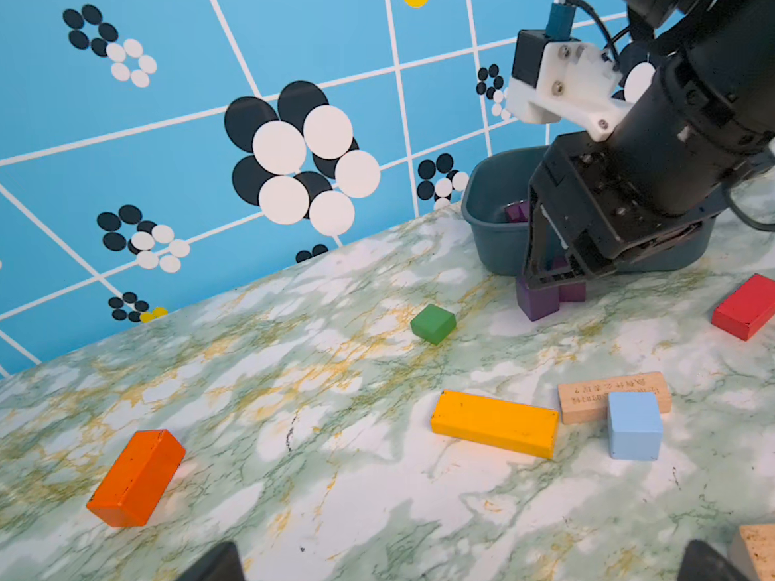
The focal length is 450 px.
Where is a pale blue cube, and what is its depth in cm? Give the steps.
Pixel: (634, 424)
Edge pixels: (608, 426), (662, 426)
Apparent size = 662 - 608 = 54 px
Real size ~ 3.2 cm
Depth = focal length * real size / apparent size = 450 * 3.2 / 54 = 26.7 cm
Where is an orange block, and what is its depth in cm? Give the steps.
Pixel: (136, 477)
Edge pixels: (115, 463), (162, 493)
Apparent size = sqrt((162 - 115)**2 + (493 - 463)**2) = 56 px
Real size ~ 4.0 cm
Depth = focal length * real size / apparent size = 450 * 4.0 / 56 = 32.1 cm
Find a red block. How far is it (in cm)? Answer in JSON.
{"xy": [750, 306], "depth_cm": 35.5}
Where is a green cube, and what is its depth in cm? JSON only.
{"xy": [434, 322], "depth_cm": 41.0}
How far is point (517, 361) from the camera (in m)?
0.379
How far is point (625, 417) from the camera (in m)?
0.289
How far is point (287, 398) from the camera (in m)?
0.394
